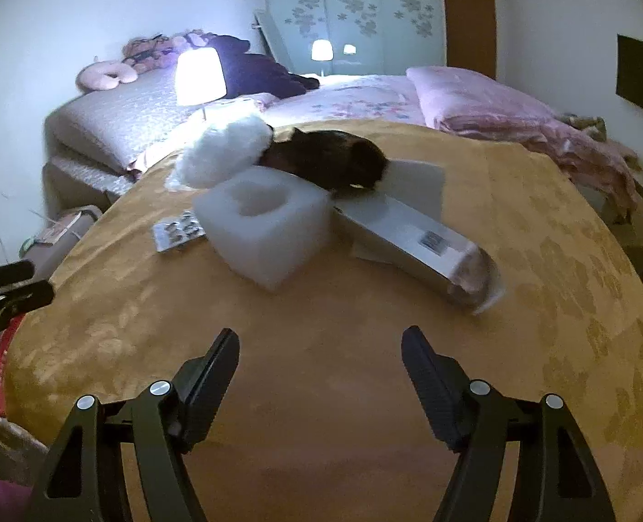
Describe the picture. Two black grippers reach over a table with a gold cloth holding a white foam block, an open box, a blister pack and a dark furry-looking object, with a bed and a lit lamp behind.
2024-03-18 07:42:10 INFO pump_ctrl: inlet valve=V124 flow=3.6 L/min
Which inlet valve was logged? The inlet valve logged was V124.
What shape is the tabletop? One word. Round
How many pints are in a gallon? There are 8 pints in a gallon.
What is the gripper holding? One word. Nothing
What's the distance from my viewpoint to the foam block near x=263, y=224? Around 0.145 m.
